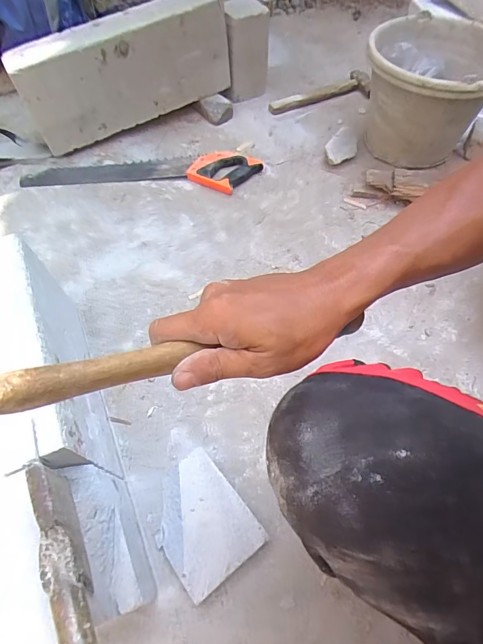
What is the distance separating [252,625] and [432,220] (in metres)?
0.51

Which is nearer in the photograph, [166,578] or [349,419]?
[349,419]

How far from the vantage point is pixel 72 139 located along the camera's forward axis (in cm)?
95.7

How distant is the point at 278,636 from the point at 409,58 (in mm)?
1104

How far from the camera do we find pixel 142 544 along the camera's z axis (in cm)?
53.5

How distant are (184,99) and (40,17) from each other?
1.371 ft

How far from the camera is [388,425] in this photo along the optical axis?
0.22 m

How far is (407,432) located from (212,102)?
1.03m

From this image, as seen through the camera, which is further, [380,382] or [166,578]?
[166,578]

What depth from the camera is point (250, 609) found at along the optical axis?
0.50 m

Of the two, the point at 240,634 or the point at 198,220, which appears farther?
the point at 198,220

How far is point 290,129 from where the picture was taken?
1006mm

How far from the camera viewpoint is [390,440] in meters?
0.21

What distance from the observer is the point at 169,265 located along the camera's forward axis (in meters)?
0.80

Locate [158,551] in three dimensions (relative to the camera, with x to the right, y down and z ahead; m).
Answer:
(-0.111, 0.306, 0.531)

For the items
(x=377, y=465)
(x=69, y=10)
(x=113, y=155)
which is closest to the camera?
(x=377, y=465)

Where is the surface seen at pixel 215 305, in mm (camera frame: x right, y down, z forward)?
(-17, -11, 266)

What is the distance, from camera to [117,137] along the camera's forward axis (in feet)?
3.26

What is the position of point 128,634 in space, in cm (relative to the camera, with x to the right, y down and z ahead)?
(-13.8, 38.0, 48.3)

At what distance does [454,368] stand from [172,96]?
2.922 ft

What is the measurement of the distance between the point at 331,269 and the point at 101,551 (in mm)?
401

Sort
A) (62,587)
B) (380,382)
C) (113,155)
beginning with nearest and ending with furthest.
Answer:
(380,382), (62,587), (113,155)

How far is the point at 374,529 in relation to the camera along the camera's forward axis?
20.5 centimetres
